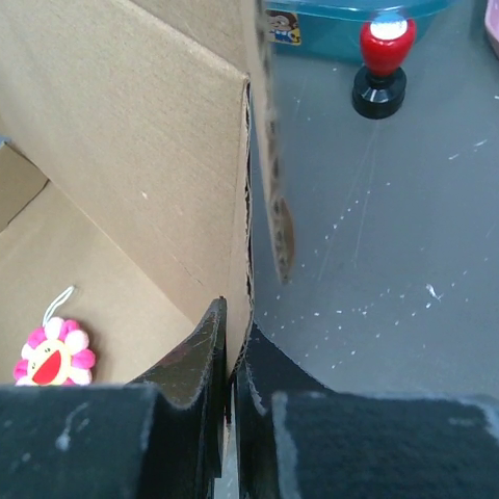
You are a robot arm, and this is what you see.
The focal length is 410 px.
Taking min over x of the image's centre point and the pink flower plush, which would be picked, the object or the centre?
the object
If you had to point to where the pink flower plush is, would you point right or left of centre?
left
